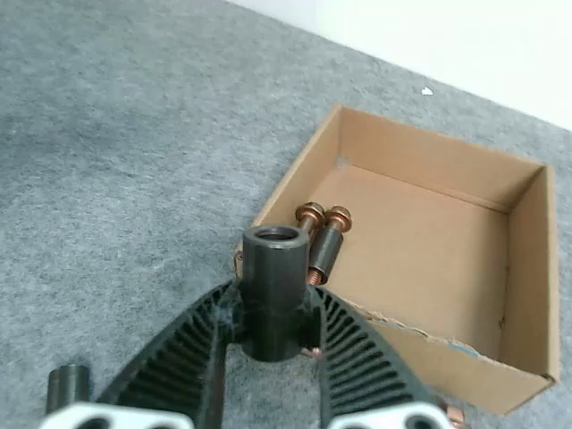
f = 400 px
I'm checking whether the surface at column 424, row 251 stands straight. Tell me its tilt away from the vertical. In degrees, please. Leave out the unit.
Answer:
90
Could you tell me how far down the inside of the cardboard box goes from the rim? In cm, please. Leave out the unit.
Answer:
5
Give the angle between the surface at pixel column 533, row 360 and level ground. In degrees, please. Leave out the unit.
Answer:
88
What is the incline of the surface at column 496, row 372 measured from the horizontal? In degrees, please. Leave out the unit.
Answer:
89
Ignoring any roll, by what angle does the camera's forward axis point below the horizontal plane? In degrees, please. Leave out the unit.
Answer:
47
